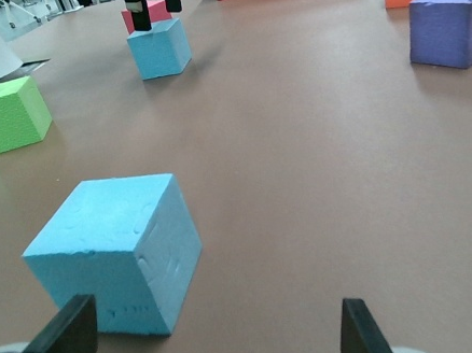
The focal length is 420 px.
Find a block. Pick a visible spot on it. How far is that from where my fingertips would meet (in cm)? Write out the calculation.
Where the fingertips would meet: pixel (223, 306), depth ≈ 16.4 cm
Block: pixel (120, 243), depth ≈ 18.8 cm
Ahead = object depth − fingertip depth = 18.8 − 16.4 = 2.4 cm
Right of the fingertips ≈ -4.8 cm
Down from the fingertips ≈ -1.9 cm
Straight-line distance = √(ahead² + right² + down²) = √(2.4² + (-4.8)² + (-1.9)²) = 5.7 cm
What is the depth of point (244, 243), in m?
0.258
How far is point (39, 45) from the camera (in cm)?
92.6
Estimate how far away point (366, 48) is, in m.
0.491
